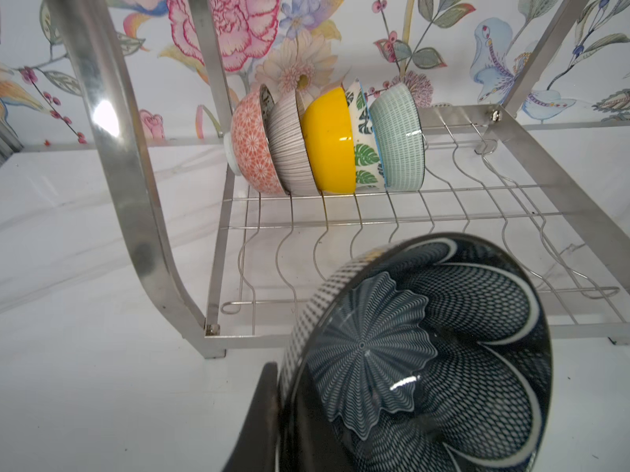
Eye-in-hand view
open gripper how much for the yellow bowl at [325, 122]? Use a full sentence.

Measured across, the yellow bowl at [325, 122] comes to 45mm.

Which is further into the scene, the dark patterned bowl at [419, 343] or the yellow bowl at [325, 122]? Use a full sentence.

As for the dark patterned bowl at [419, 343] and the yellow bowl at [325, 122], the farther away is the yellow bowl.

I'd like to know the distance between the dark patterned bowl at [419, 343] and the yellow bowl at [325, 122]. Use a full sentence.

The dark patterned bowl at [419, 343] and the yellow bowl at [325, 122] are 199mm apart.

